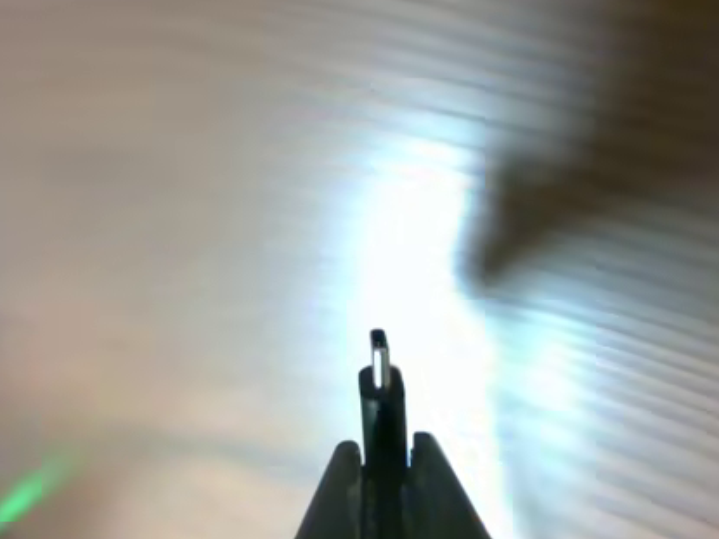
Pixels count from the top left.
shallower of the surface at column 435, row 383 and the surface at column 506, row 163: the surface at column 506, row 163
shallower of the surface at column 63, row 444 and the surface at column 68, row 364: the surface at column 68, row 364
the surface at column 662, row 397 camera range: 10 cm
spatial distance the surface at column 63, row 444 to the surface at column 259, row 148: 15 cm
